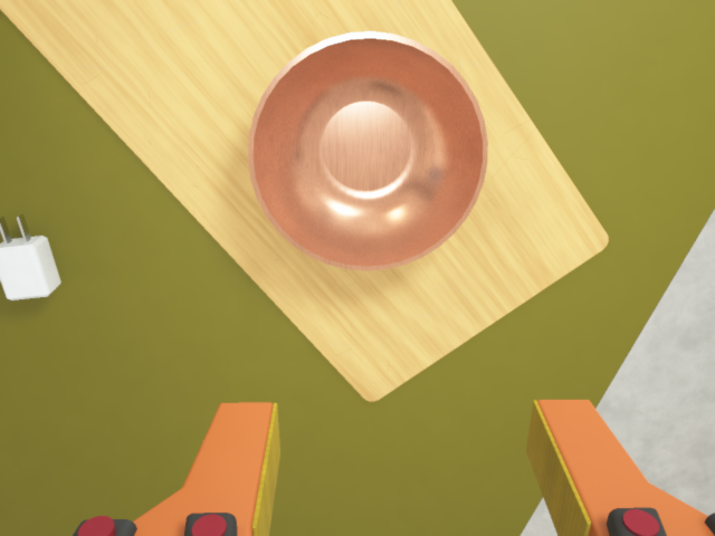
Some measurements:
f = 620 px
1. Distance of the charger @ x=26, y=264 relative to the spot at pixel x=432, y=92? No need to be exact.
0.28 m.
2. How far is the bowl @ x=368, y=151 to the spot at pixel x=543, y=241? No need to be exact.
0.13 m.
3. Let me know the depth of the spot at pixel x=547, y=116. No need to be exact.
0.39 m.
4. Give me the direct distance from the spot at pixel x=122, y=309 to the spot at pixel x=547, y=116. No need to be exact.
0.31 m.
5. Can you tell how far the spot at pixel x=543, y=241 is from the camera? No need to be exact.
0.42 m.
